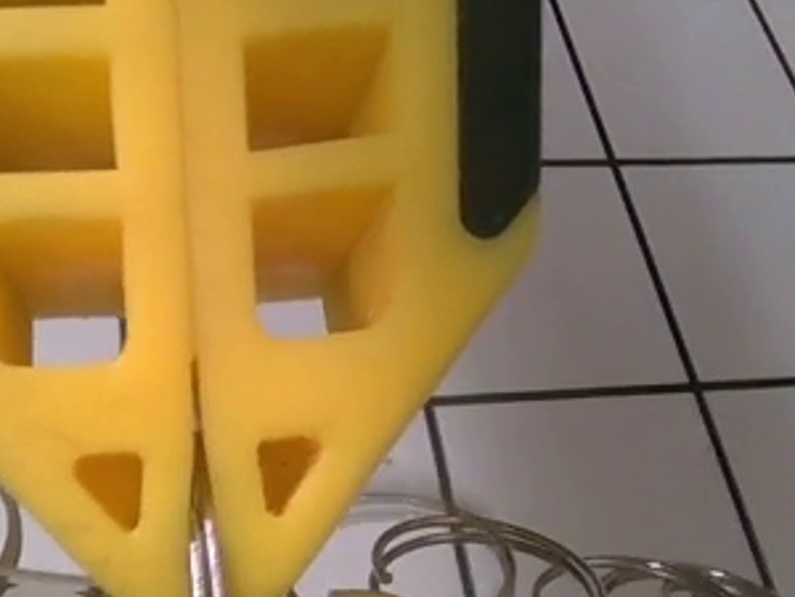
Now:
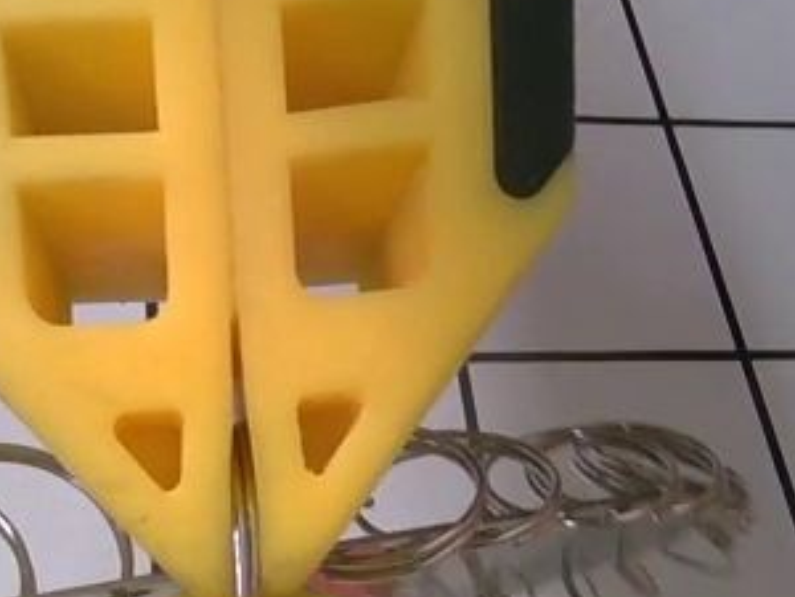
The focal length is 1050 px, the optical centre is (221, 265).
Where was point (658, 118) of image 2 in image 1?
[606, 158]
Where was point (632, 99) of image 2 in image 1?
[579, 141]
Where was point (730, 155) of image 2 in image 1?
[674, 192]
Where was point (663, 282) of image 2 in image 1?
[617, 319]
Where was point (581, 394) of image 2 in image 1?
[543, 432]
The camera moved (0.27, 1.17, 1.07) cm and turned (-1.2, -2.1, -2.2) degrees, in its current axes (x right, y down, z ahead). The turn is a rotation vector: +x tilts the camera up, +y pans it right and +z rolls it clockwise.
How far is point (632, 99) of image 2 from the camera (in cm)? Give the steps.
Same point in image 1: (579, 141)
Lens distortion: small
Corrected for the turn = (579, 141) rotated by (1.2, 2.1, 2.2) degrees = (629, 132)
Shift in y = 132 - 99 = 33 px
Pixels from centre = 132 - 265 = -133 px
Depth = (focal length * move down - pixels from centre * move ahead) / shift = (1050 * 1.17 - (-133) * 1.07) / 33 = (1228.5 - (-142.31)) / 33 = 1370.81 / 33 = 41.5 cm
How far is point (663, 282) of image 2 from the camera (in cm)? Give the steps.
Same point in image 1: (617, 319)
Lens distortion: small
Corrected for the turn = (617, 319) rotated by (1.2, 2.1, 2.2) degrees = (659, 314)
Shift in y = 314 - 282 = 32 px
Pixels from centre = 314 - 265 = 49 px
Depth = (focal length * move down - pixels from centre * move ahead) / shift = (1050 * 1.17 - 49 * 1.07) / 32 = (1228.5 - 52.43) / 32 = 1176.07 / 32 = 36.8 cm
